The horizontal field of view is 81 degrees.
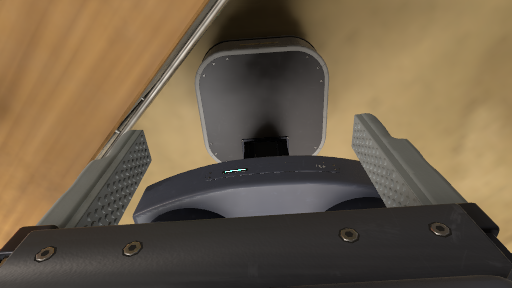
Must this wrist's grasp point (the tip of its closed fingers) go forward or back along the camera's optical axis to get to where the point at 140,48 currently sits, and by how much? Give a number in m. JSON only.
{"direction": "forward", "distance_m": 0.186}

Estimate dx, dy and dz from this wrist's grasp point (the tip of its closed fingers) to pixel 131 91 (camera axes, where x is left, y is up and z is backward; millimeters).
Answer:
(151, 62, -211)

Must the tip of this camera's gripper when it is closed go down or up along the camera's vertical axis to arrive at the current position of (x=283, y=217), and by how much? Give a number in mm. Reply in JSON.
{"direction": "down", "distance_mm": 22}

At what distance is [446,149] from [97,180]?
171.5cm

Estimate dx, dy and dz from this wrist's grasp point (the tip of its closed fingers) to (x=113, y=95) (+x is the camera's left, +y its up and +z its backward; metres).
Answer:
(0.175, 0.057, -0.213)

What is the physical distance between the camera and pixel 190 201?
469 millimetres

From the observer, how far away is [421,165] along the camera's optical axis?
11.3 centimetres

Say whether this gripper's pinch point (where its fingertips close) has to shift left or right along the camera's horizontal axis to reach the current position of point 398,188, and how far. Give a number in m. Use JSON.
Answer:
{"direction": "right", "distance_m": 0.056}

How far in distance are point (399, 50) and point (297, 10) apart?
46.4 cm

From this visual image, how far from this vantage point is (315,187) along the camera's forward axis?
1.508 ft

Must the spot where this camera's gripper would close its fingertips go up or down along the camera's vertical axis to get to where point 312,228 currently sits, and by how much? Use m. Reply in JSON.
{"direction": "down", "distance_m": 0.023}

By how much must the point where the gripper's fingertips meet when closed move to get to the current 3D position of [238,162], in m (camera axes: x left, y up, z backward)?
(0.026, -0.035, -0.350)

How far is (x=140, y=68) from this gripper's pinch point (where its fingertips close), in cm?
25.4

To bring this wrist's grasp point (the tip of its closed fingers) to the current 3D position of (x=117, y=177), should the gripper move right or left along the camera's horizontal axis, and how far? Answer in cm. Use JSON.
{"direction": "left", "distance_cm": 5.5}

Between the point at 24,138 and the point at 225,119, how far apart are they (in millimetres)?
754

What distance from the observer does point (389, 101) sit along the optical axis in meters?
1.373

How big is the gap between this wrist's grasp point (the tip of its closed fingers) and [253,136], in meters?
1.002

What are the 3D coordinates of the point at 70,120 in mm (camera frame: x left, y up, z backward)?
(242, 31, -393)

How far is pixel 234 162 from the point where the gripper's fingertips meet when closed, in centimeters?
35.5

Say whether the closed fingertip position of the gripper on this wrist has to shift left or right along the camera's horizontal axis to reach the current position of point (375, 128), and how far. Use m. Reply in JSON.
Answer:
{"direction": "right", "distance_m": 0.059}
